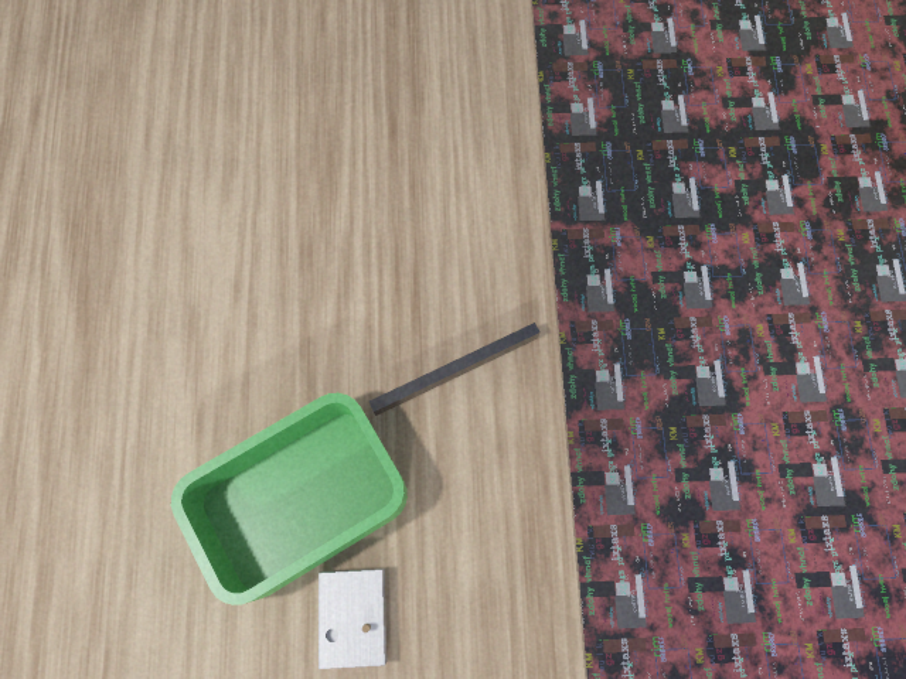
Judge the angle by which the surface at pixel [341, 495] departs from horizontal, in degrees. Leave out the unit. 0
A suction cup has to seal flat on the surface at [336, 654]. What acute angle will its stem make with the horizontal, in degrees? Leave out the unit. 90
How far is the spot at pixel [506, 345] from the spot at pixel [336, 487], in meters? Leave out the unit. 0.18
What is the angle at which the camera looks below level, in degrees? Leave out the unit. 75
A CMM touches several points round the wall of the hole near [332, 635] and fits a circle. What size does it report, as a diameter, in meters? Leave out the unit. 0.01
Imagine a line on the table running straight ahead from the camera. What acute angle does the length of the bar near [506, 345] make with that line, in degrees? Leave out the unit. 61
